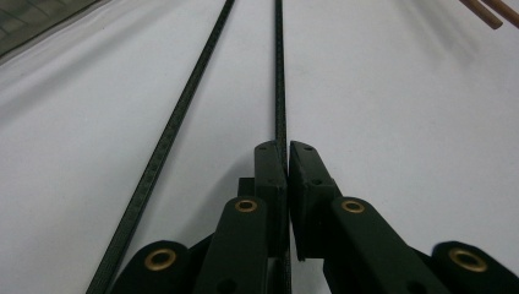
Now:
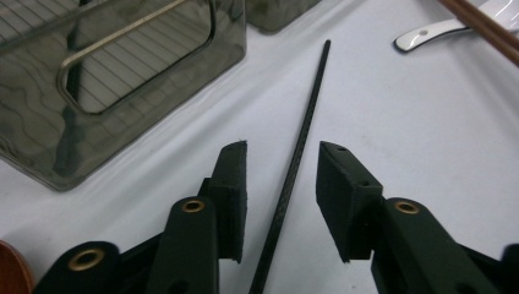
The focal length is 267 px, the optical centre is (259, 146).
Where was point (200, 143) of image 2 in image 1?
[86, 66]
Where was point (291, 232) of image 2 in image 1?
[188, 152]
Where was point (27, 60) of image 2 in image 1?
out of view
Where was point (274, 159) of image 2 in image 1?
[175, 80]
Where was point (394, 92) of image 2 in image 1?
[315, 12]
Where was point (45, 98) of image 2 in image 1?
out of view
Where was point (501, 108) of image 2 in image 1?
[421, 28]
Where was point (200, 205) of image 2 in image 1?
on the gripper
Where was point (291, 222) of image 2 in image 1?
[189, 142]
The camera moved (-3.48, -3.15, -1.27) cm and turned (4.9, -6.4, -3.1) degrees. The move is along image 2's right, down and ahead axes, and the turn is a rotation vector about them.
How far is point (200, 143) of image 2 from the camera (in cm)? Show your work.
In image 1: (86, 66)
Lens distortion: small
Corrected for the turn = (86, 66) rotated by (-4.9, 6.4, 3.1) degrees = (132, 87)
Shift in x = 132 - 200 = -68 px
Pixels from centre = 132 - 259 = -127 px
Depth = (focal length × move right - pixels from centre × move ahead) / shift = (267 × (-3.48) - (-127) × (-1.27)) / (-68) = (-929.16 - 161.29) / (-68) = -1090.45 / (-68) = 16.0 cm
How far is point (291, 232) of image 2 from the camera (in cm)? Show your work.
In image 1: (188, 152)
Lens distortion: small
Corrected for the turn = (188, 152) rotated by (-4.9, 6.4, 3.1) degrees = (218, 172)
Shift in x = 218 - 291 = -73 px
Pixels from centre = 218 - 259 = -41 px
Depth = (focal length × move right - pixels from centre × move ahead) / shift = (267 × (-3.48) - (-41) × (-1.27)) / (-73) = (-929.16 - 52.07) / (-73) = -981.23 / (-73) = 13.4 cm
